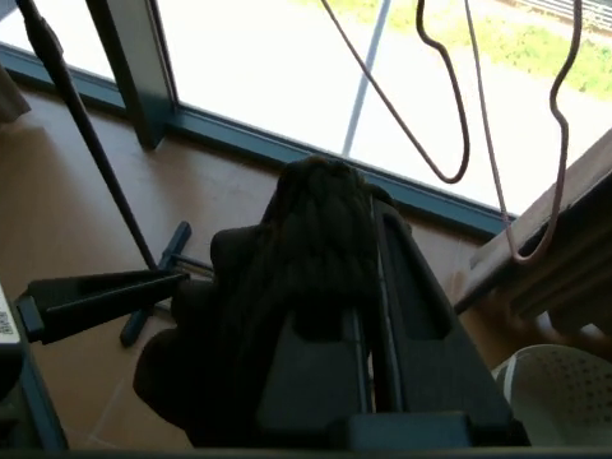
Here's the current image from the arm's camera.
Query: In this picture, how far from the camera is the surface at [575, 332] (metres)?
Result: 1.202 m
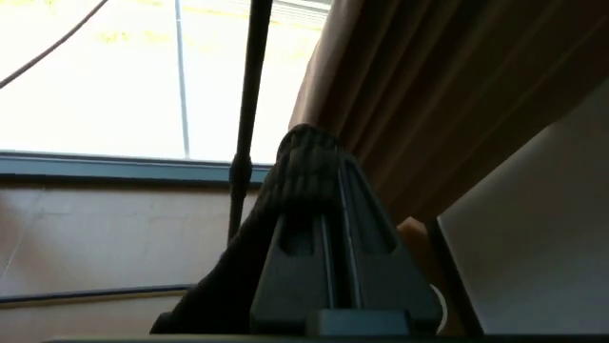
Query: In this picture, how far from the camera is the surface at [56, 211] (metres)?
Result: 1.139 m
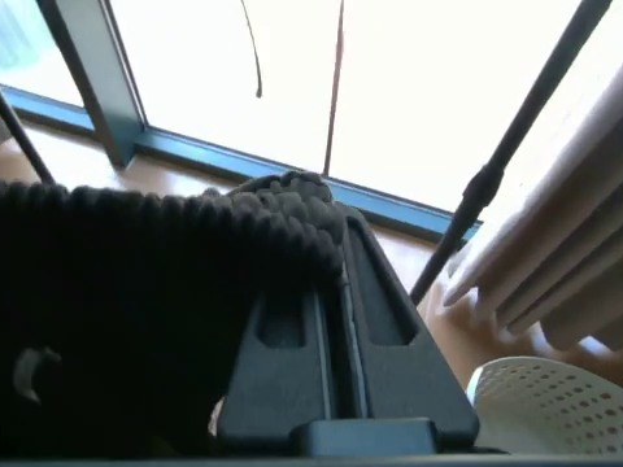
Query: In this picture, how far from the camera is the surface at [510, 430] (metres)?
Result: 1.042 m
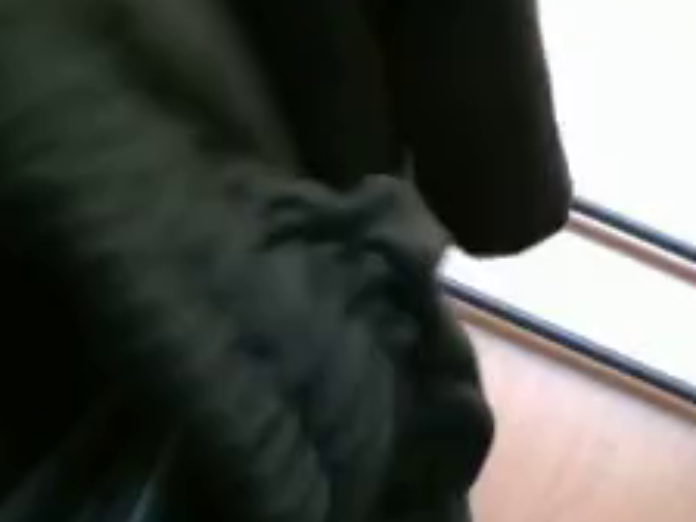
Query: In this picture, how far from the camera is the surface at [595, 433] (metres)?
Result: 1.092 m
